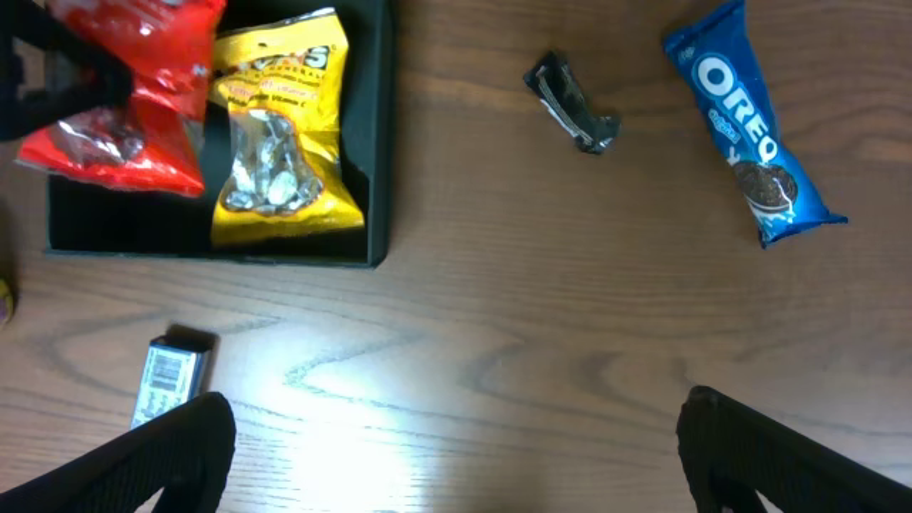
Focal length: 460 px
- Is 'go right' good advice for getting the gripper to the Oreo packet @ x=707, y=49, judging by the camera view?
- yes
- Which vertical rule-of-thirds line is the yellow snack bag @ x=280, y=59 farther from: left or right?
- right
